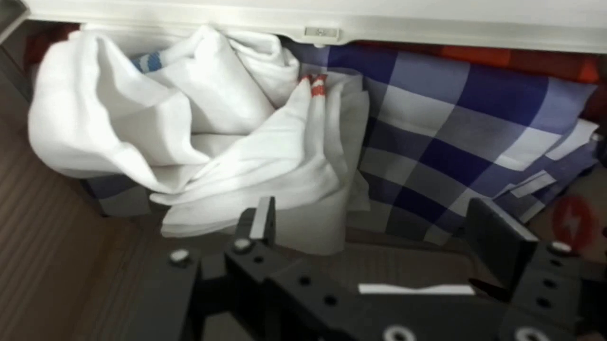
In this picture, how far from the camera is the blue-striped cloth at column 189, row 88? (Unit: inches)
8.4 inches from the camera.

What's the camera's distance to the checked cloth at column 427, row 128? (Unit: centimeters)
About 25.0 centimeters from the camera.

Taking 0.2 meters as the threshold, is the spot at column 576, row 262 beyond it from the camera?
no

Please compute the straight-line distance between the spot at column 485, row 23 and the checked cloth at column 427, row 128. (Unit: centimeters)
7.7 centimeters

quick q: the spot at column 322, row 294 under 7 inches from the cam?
yes

